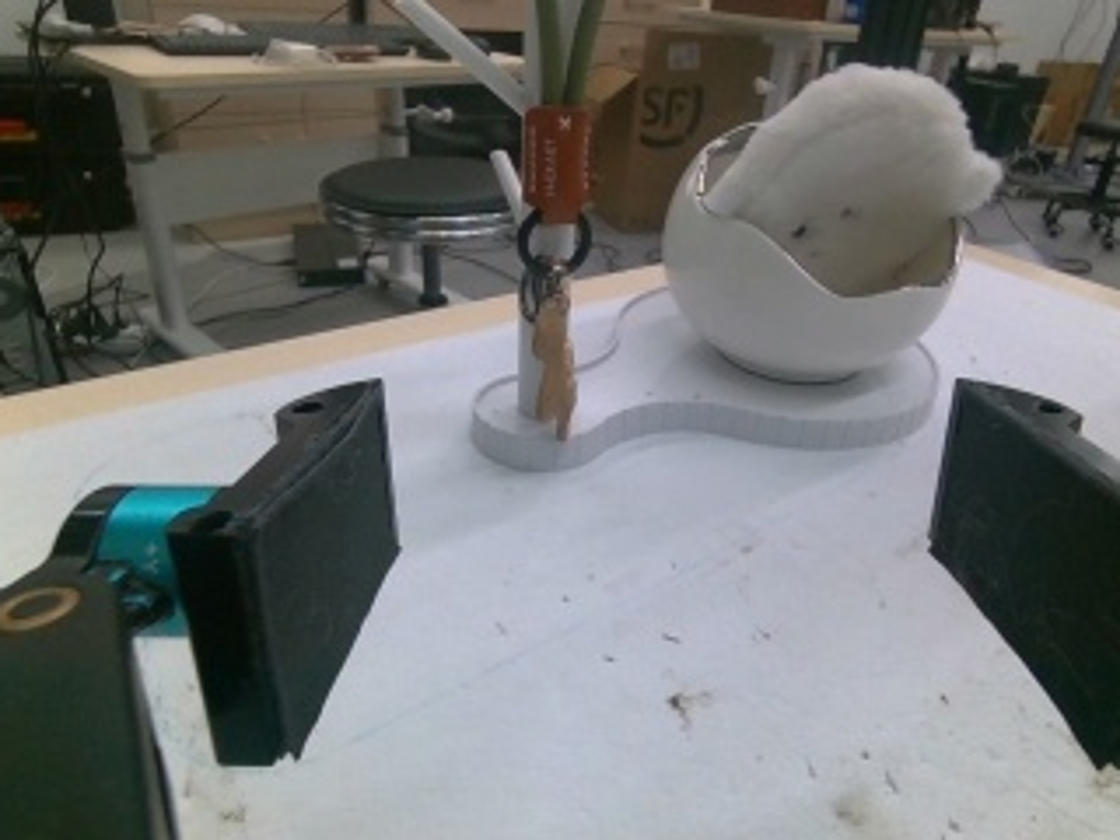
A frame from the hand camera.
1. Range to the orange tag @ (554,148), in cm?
25.5 cm.
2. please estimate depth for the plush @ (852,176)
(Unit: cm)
Its depth is about 31.0 cm.
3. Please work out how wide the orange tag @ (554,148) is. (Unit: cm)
Close to 2.2 cm.
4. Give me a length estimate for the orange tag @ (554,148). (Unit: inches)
around 1.6 in
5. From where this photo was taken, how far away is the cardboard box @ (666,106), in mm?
About 2517 mm.
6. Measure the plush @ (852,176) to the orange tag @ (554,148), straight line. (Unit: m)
About 0.131 m.
